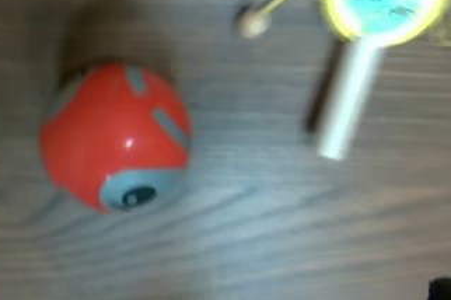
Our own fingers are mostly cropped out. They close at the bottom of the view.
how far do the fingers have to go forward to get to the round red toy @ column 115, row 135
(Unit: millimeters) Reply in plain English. Ignoring sideways offset, the round red toy @ column 115, row 135 is ahead of the fingertips along the approach axis by 66 millimeters.
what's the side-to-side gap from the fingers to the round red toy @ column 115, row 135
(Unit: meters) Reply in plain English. To line the gripper up with the round red toy @ column 115, row 135, it needs to move 0.030 meters left.
